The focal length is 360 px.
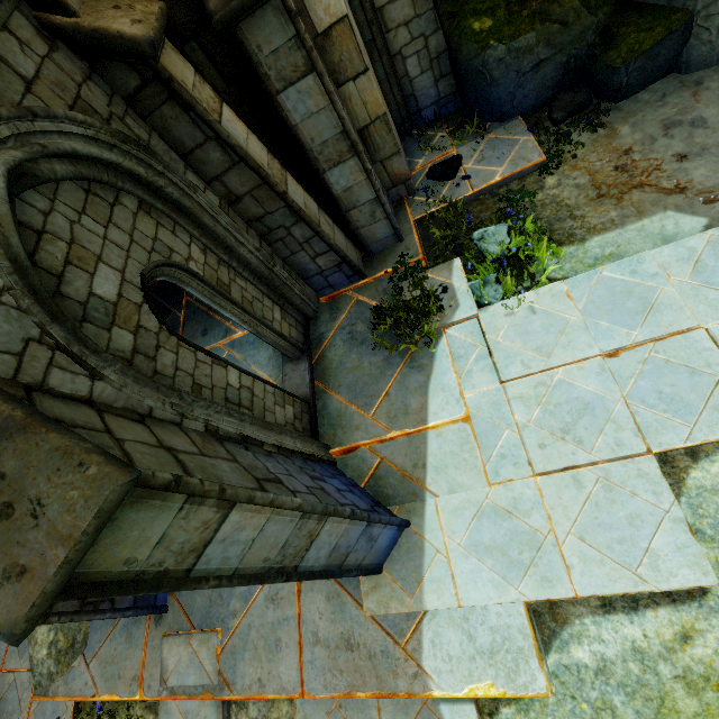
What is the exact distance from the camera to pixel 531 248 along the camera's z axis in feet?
17.2

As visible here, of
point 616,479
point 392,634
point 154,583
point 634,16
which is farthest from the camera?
point 634,16

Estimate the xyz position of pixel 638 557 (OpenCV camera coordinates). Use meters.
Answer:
(2.68, 1.90, 3.45)

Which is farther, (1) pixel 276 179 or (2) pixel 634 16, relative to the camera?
(2) pixel 634 16

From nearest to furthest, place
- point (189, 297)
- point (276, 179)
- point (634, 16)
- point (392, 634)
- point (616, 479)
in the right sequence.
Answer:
point (616, 479) < point (392, 634) < point (276, 179) < point (634, 16) < point (189, 297)

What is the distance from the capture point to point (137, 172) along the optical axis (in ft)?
11.6

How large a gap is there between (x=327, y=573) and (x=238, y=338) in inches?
191

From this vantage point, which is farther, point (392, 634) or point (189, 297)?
point (189, 297)

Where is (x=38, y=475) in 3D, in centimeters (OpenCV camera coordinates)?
(-139, 50, 156)

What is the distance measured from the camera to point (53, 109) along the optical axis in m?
2.77

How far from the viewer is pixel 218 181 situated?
4359mm

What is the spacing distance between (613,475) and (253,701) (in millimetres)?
5223

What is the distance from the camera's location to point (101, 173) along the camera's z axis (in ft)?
10.9

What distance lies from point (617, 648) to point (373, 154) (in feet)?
22.6

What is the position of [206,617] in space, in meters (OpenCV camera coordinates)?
(-2.19, 3.68, 5.13)

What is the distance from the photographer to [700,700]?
3.09 meters

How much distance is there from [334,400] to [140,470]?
382 cm

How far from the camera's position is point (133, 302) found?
3.24 meters

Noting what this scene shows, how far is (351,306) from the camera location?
20.2 ft

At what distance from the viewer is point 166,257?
12.4 ft

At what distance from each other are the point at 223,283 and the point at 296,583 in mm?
4031

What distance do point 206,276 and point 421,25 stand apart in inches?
215

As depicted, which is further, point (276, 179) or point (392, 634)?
point (276, 179)
